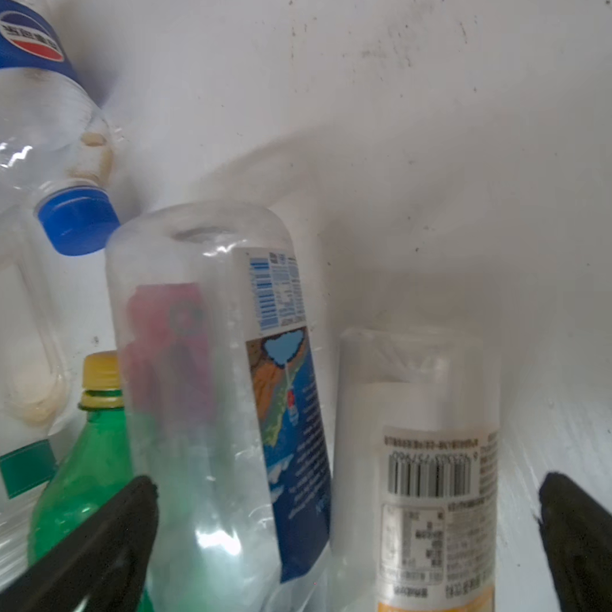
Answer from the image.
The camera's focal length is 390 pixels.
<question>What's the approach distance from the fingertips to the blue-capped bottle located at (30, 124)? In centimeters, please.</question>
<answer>12.8</answer>
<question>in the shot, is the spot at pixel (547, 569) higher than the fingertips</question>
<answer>no</answer>
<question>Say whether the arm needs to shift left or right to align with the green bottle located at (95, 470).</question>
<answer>left</answer>
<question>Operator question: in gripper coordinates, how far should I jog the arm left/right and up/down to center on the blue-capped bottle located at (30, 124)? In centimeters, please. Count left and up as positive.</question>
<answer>(14.9, 6.8)</answer>
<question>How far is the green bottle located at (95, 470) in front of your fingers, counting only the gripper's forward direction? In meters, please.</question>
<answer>0.048</answer>
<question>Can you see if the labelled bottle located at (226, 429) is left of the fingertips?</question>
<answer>yes</answer>
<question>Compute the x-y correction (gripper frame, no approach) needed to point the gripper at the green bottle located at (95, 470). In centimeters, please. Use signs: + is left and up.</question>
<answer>(10.5, -5.1)</answer>
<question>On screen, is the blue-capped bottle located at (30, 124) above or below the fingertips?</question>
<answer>above</answer>
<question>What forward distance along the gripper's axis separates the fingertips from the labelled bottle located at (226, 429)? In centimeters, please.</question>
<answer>3.6</answer>
